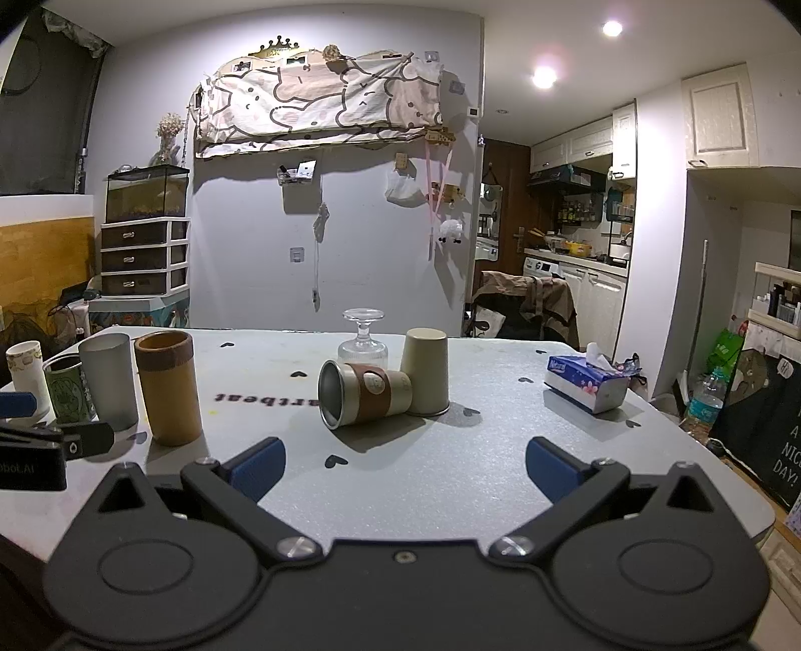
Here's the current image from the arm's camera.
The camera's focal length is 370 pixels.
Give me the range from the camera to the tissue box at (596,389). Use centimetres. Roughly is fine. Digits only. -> 49
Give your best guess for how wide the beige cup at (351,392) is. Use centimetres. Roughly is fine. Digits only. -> 7
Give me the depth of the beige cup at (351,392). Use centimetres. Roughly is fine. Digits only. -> 41
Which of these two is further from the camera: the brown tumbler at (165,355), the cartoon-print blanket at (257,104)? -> cartoon-print blanket
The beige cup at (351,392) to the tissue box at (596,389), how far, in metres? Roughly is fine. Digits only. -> 0.34
